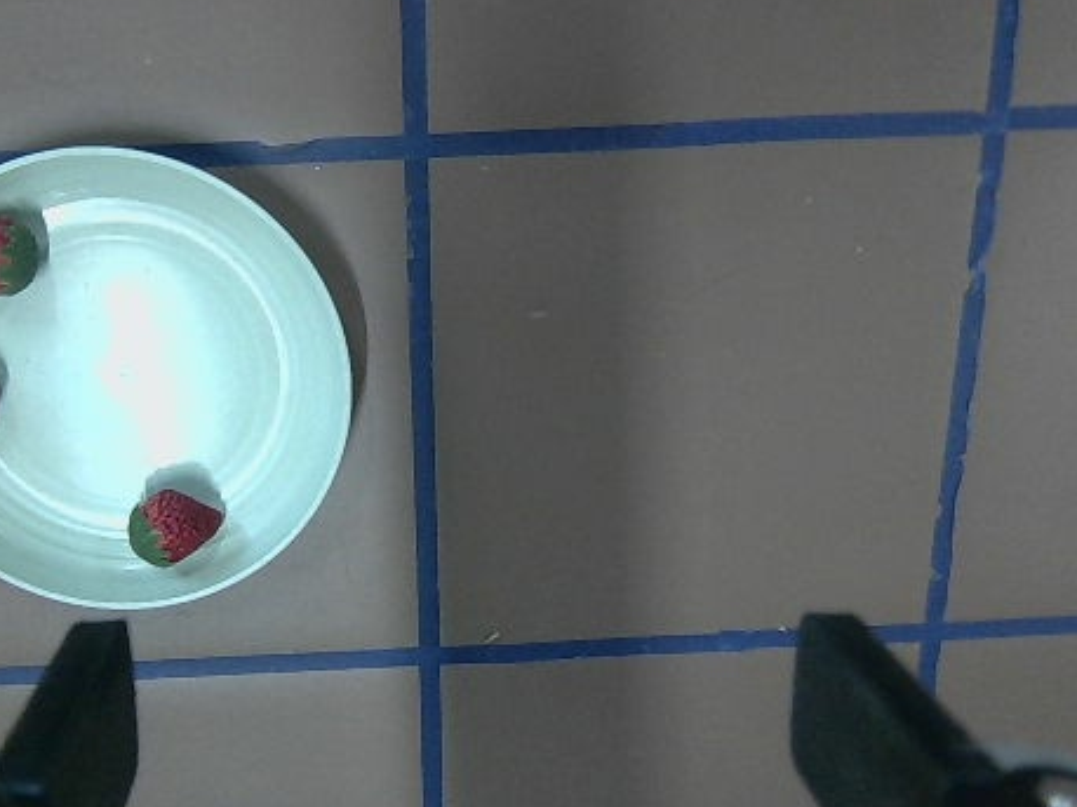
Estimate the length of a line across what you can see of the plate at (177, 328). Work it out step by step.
True size ≈ 19.6 cm
Edges: (32, 591), (184, 166)
Size in the image = √((184 - 32)² + (591 - 166)²) = 451 px
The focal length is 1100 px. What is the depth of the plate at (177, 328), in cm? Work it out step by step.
Depth = focal length · true size / size in the image = 1100 · 19.6 / 451 = 47.8 cm
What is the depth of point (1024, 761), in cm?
54.2
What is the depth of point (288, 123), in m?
0.447
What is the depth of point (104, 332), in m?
0.464
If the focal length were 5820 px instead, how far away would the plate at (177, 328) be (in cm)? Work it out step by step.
Depth = focal length · true size / size in the image = 5820 · 19.6 / 451 = 252.9 cm
